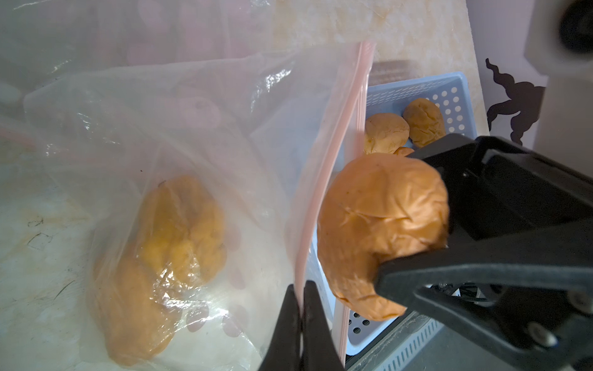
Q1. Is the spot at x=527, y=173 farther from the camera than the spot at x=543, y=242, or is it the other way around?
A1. The spot at x=527, y=173, I'd say.

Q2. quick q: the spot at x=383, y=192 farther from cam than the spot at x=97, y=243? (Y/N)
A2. N

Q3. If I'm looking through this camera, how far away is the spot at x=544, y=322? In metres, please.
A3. 0.084 meters.

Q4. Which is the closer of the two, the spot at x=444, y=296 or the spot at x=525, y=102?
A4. Closer: the spot at x=444, y=296

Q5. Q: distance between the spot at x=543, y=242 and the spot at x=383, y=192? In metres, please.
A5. Straight line: 0.054 meters.

